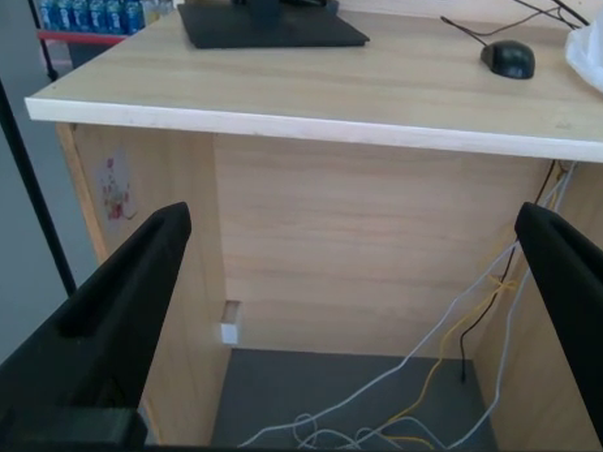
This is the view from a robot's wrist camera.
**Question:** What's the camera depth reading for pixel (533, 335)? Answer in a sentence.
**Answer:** Pixel (533, 335) lies at roughly 95.5 centimeters from the camera.

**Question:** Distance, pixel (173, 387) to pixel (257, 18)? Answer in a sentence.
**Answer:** The estimated distance from pixel (257, 18) to pixel (173, 387) is 61.1 centimeters.

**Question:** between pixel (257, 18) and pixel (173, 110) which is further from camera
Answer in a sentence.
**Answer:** Out of pixel (257, 18) and pixel (173, 110), the one further from the camera is pixel (257, 18).

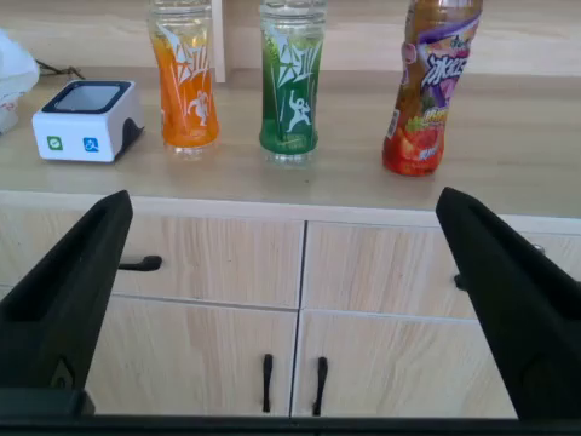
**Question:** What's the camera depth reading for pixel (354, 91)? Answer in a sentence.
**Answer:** Pixel (354, 91) lies at roughly 69.3 centimeters from the camera.

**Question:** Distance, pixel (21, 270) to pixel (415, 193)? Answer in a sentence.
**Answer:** The estimated distance from pixel (415, 193) to pixel (21, 270) is 48.7 centimeters.

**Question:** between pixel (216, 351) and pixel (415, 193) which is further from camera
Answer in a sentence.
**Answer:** Out of pixel (216, 351) and pixel (415, 193), the one further from the camera is pixel (216, 351).

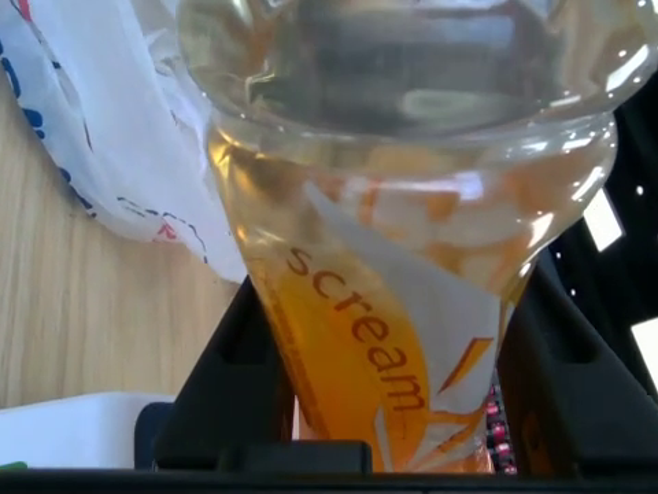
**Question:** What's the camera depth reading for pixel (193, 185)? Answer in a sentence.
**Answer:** Pixel (193, 185) lies at roughly 26.2 centimeters from the camera.

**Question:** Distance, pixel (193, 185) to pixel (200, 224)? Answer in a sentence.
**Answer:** The estimated distance from pixel (200, 224) to pixel (193, 185) is 2.5 centimeters.

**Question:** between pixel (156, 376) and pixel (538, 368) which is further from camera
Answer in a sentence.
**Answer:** Out of pixel (156, 376) and pixel (538, 368), the one further from the camera is pixel (156, 376).

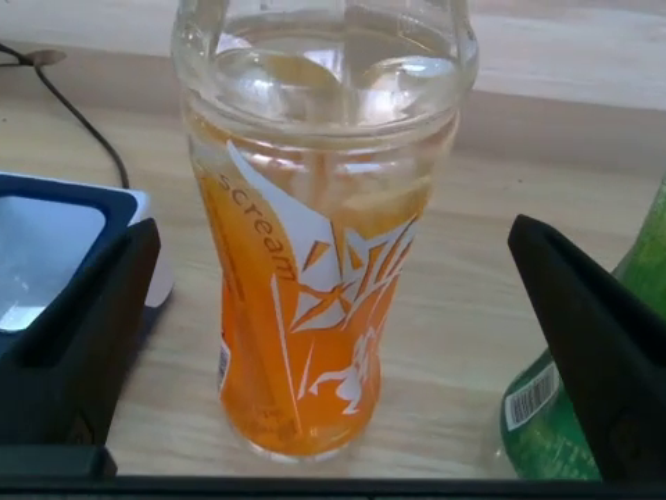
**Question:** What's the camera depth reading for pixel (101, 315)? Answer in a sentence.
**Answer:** Pixel (101, 315) lies at roughly 8.4 centimeters from the camera.

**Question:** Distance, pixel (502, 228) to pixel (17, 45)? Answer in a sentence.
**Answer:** The estimated distance from pixel (17, 45) to pixel (502, 228) is 58.4 centimeters.

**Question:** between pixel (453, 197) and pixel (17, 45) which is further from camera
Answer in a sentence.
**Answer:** Out of pixel (453, 197) and pixel (17, 45), the one further from the camera is pixel (17, 45).

